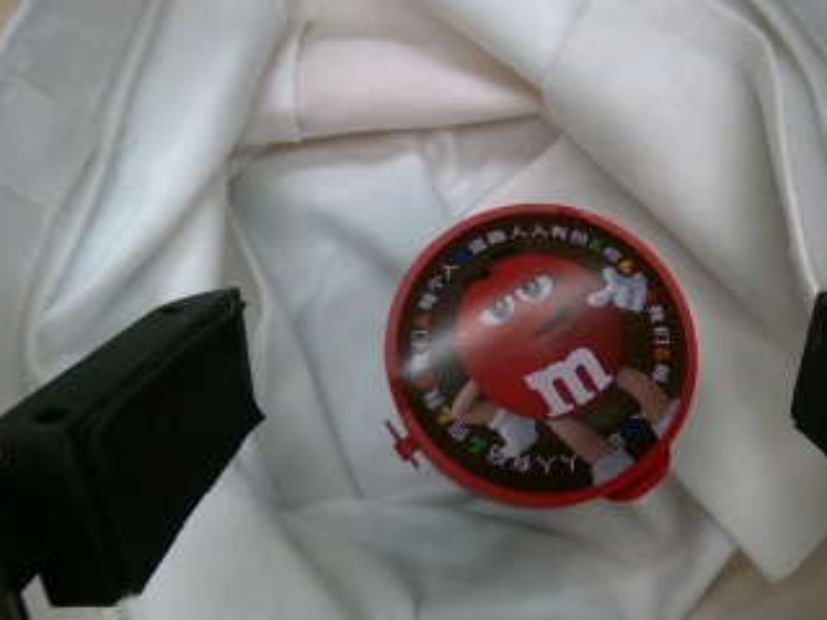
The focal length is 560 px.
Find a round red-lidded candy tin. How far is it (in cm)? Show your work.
Location: (541, 342)
Edges: (386, 355), (696, 355)
Span in the image = 696 - 386 = 310 px
True span ≈ 6.4 cm
Distance = focal length * true span / span in the image = 560 * 6.4 / 310 = 11.6 cm
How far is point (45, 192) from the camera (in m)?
0.143
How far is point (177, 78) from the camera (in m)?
0.167
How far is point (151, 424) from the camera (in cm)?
6.8
